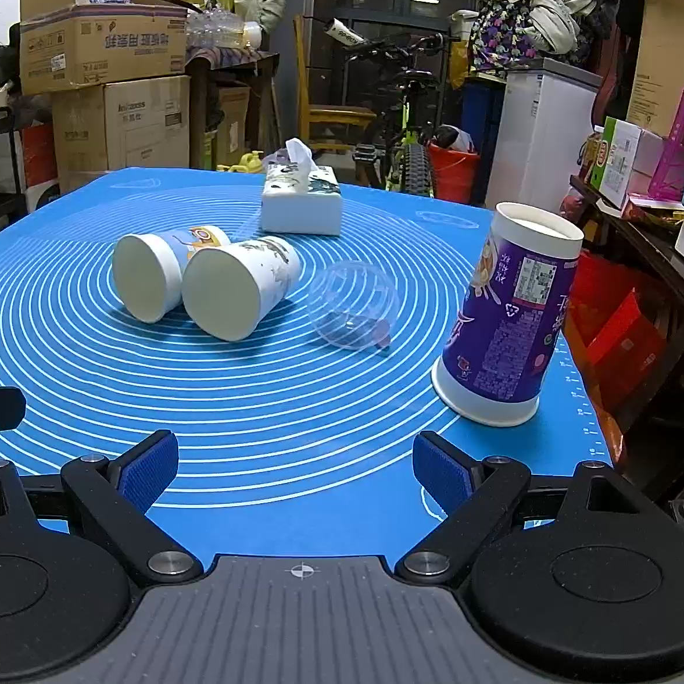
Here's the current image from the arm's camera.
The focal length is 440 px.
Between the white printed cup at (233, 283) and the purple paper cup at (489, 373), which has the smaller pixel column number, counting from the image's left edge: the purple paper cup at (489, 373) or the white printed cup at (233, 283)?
the white printed cup
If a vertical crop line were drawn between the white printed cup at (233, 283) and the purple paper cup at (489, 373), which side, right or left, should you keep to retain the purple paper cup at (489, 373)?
right
